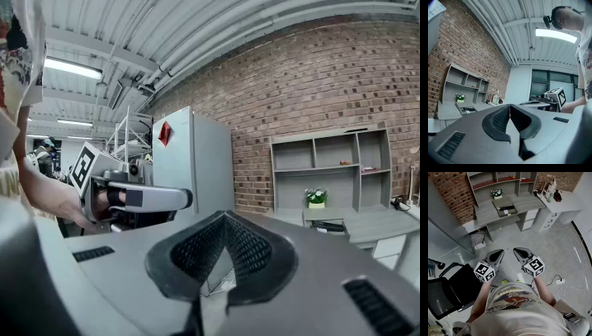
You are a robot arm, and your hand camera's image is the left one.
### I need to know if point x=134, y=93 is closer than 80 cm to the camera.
no

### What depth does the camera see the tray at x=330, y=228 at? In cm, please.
46.8 cm, roughly.

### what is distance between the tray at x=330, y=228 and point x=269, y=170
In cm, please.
Around 65.1 cm, point to point.

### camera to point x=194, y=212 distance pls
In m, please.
Roughly 0.795 m.

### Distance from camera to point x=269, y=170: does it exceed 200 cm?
no

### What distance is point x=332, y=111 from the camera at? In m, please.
The camera is 0.634 m from point x=332, y=111.

